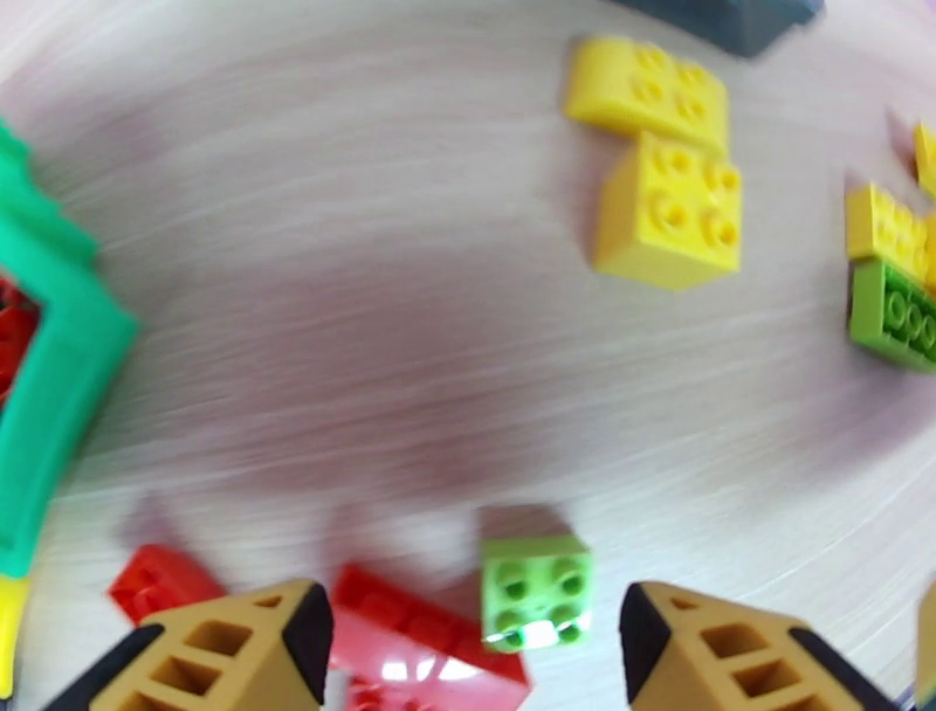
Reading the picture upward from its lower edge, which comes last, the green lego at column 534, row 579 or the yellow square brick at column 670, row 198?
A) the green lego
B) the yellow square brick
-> B
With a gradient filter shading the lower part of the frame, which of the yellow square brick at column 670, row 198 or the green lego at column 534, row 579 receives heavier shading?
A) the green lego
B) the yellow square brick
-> A
